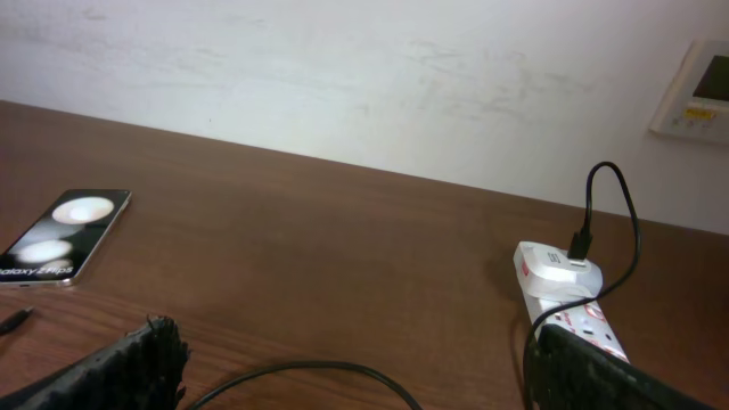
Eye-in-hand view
### How far is it, along the gripper's heading, from the fingertips to the phone? I need it in inches. No need to be exact. Digits only.
8

### In the photo, does the phone appear to the left of the hand?
yes

